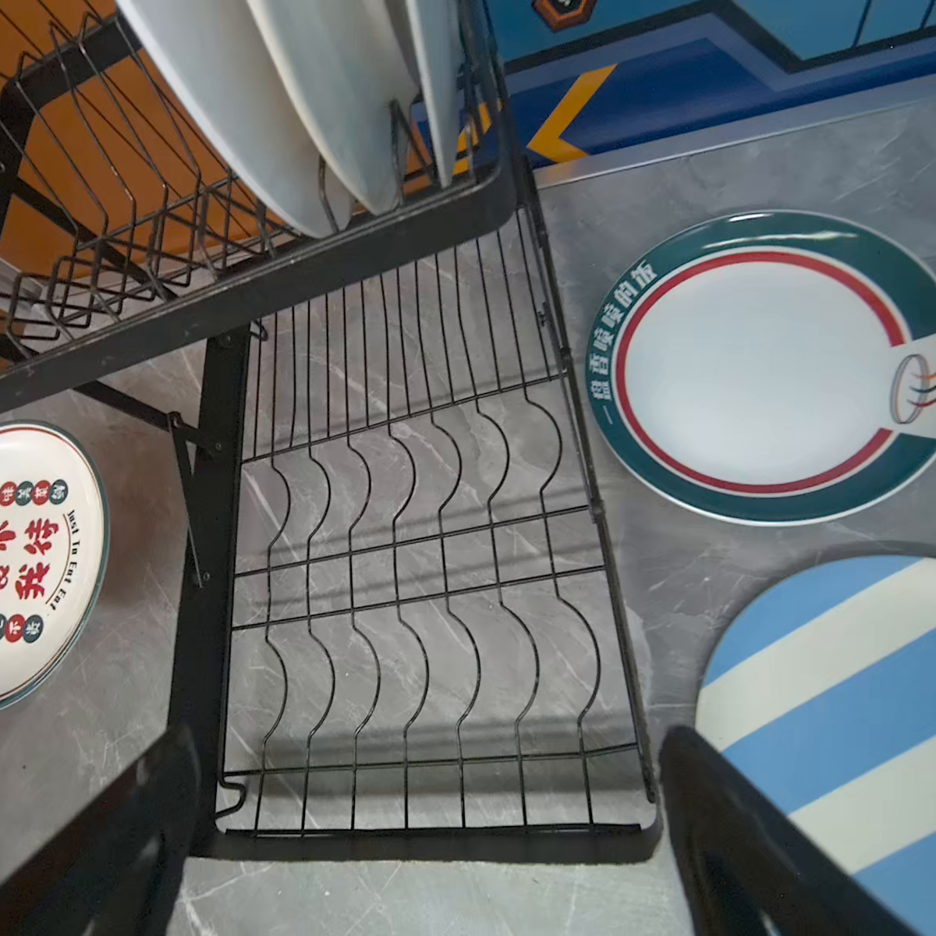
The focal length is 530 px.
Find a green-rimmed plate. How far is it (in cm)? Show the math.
Position in the image: (780, 352)
Edges: (777, 211), (777, 525)
Apparent size = 525 − 211 = 314 px
Physical size ≈ 19.7 cm
Distance from the camera = focal length × physical size / apparent size = 530 × 19.7 / 314 = 33.3 cm
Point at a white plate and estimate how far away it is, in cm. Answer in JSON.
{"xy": [0, 540], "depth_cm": 40.7}
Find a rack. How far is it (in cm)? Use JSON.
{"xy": [405, 696], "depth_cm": 35.6}
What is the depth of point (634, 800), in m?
0.292
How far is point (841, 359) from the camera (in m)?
0.319
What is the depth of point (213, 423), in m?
0.418
